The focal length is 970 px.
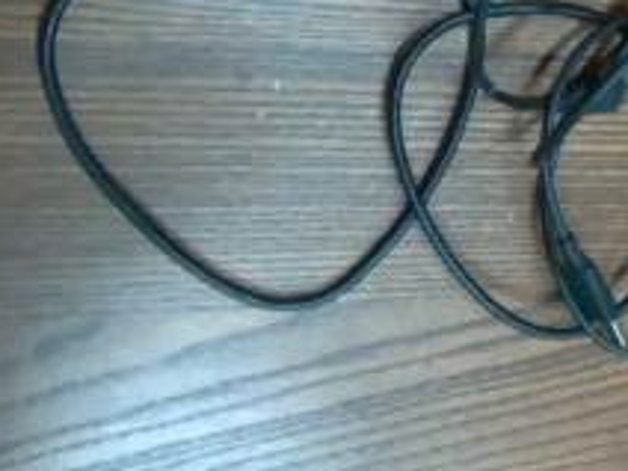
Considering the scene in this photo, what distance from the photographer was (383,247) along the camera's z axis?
345 mm

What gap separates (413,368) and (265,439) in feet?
0.200

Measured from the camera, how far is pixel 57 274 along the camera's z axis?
1.095ft

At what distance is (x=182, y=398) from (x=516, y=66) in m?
0.167

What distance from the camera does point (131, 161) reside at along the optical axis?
1.067ft

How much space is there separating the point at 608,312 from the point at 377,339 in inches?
3.38

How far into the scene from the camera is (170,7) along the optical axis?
31.2 centimetres

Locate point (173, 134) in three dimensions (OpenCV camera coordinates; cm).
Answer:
(-4.3, -3.2, 32.5)

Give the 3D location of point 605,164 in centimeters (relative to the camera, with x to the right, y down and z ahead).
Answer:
(11.0, -2.7, 35.1)

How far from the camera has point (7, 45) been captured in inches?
12.17

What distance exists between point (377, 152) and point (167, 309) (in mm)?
90

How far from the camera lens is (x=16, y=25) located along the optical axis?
1.009ft

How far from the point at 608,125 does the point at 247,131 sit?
131 millimetres

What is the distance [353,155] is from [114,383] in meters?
0.114

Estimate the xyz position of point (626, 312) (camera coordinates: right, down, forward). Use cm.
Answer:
(11.8, 2.9, 34.9)

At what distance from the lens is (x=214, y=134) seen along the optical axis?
0.327 meters

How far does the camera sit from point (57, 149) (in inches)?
12.64

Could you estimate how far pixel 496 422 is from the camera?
38.0 cm
